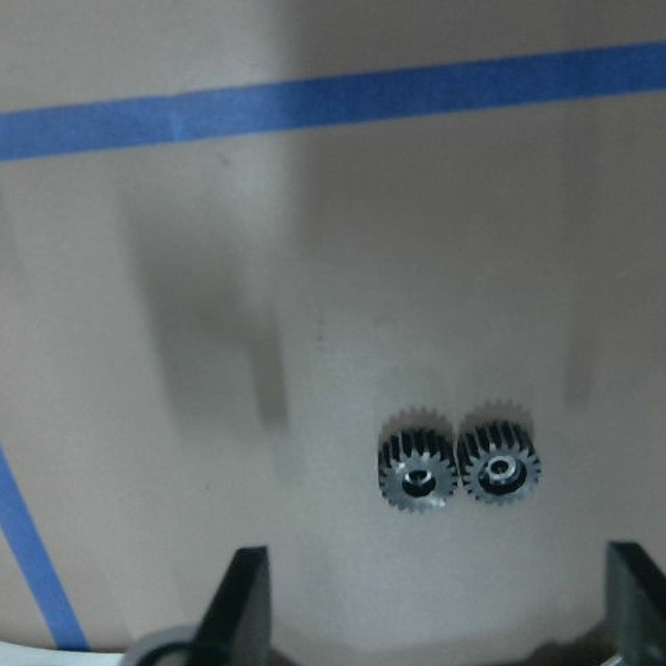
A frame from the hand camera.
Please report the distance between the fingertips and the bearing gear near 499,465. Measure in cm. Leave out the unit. 3.5
